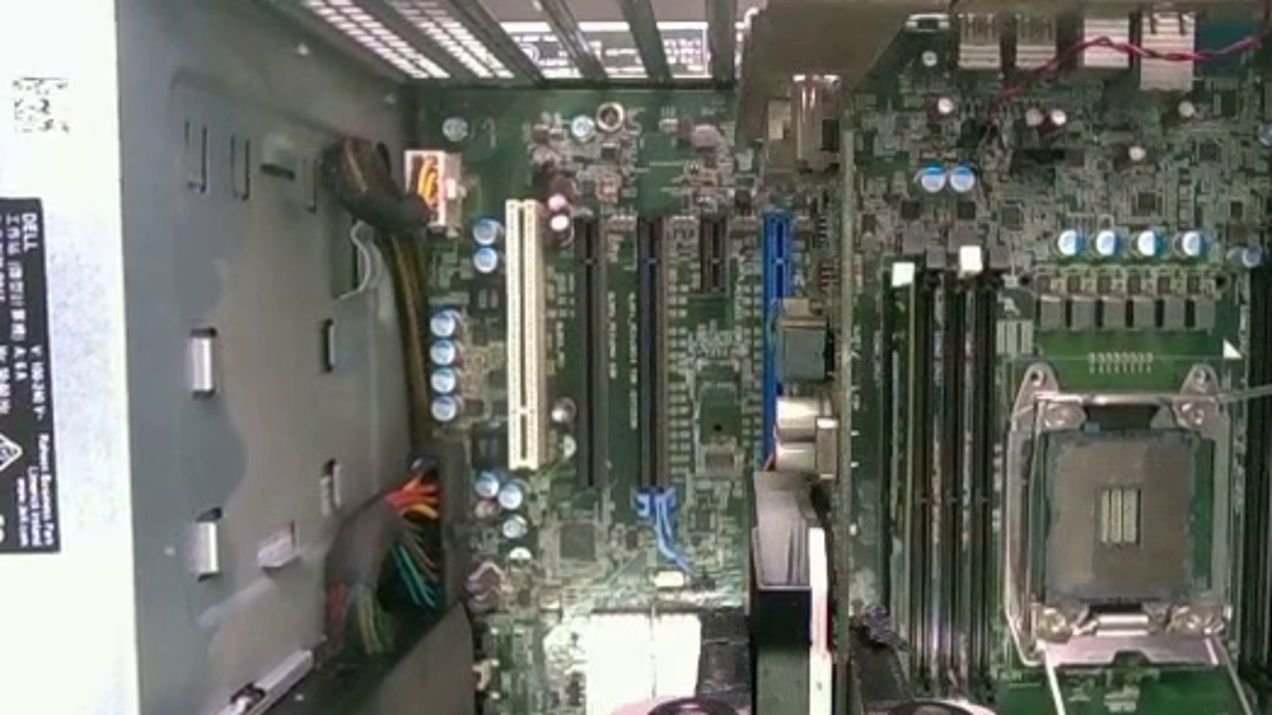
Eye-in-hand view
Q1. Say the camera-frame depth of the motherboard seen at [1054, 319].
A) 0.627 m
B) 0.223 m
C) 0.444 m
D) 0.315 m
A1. D) 0.315 m

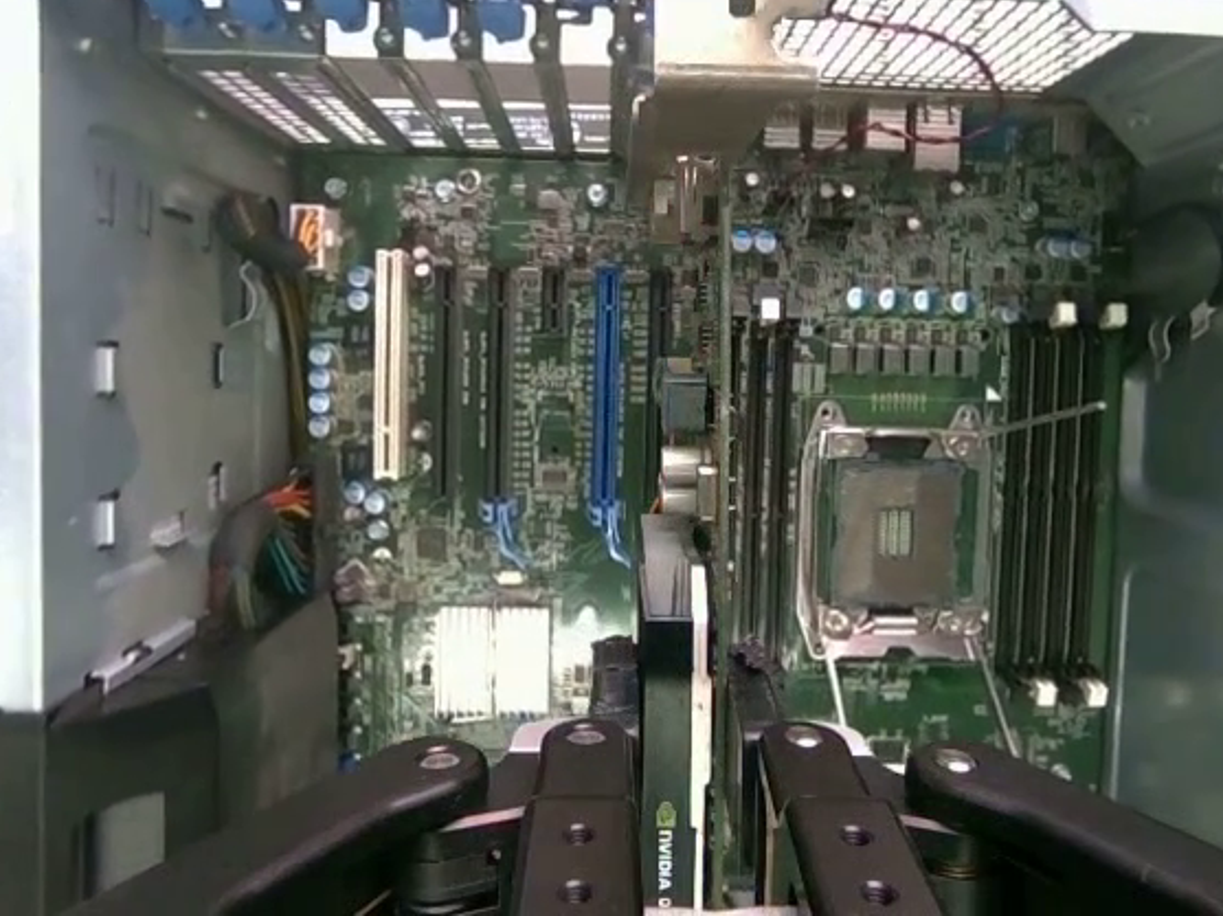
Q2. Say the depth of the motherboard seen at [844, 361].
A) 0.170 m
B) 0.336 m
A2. B) 0.336 m

